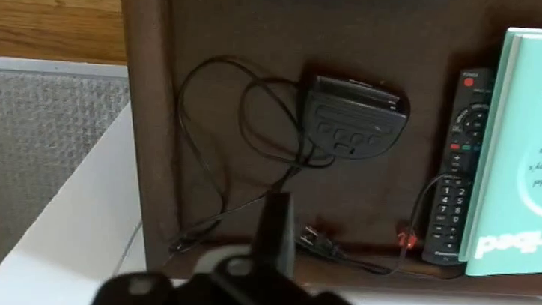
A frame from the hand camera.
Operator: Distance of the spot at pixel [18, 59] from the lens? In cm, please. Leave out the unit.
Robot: 123.5
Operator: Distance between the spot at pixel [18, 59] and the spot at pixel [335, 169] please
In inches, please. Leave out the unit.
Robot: 36.8
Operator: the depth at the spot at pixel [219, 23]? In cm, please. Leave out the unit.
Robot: 48.3
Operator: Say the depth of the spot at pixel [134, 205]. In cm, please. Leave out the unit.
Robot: 75.2
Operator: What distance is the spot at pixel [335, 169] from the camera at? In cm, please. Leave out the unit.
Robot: 54.8
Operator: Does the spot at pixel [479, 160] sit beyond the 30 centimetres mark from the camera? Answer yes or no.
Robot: Yes
